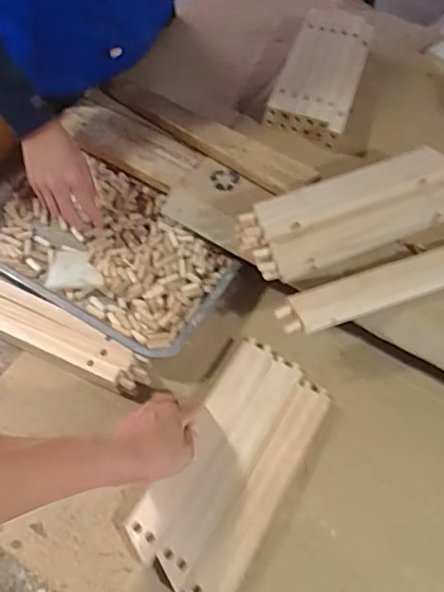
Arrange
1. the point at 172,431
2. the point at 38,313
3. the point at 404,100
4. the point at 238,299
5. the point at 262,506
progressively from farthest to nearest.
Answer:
the point at 404,100
the point at 238,299
the point at 38,313
the point at 262,506
the point at 172,431

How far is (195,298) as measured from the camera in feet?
2.41

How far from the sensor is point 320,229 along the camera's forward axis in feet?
2.21

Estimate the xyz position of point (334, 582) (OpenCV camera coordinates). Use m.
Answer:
(0.120, 0.308, 0.579)

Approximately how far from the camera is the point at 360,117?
0.82 meters

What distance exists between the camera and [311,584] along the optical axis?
575mm

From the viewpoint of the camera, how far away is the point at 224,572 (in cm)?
55.9

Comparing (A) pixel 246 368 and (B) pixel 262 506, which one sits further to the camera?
(A) pixel 246 368

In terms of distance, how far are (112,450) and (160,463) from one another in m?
0.05

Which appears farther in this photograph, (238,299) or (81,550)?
(238,299)

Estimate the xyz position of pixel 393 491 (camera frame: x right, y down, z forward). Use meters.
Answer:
(0.203, 0.231, 0.638)

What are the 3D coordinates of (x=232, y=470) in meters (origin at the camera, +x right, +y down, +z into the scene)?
(0.011, 0.202, 0.611)

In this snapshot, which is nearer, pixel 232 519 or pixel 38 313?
pixel 232 519

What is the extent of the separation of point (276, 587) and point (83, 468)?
0.26 meters

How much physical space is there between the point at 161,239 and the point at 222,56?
16.50 inches

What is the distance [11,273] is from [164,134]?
31.6 centimetres

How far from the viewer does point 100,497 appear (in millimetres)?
607

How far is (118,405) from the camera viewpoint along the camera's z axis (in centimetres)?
66.3

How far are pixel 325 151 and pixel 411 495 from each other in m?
0.49

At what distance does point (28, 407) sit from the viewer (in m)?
0.67

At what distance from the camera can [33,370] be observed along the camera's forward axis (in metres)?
0.69

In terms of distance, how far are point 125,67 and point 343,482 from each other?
69.8 centimetres

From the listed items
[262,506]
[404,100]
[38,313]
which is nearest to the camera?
[262,506]
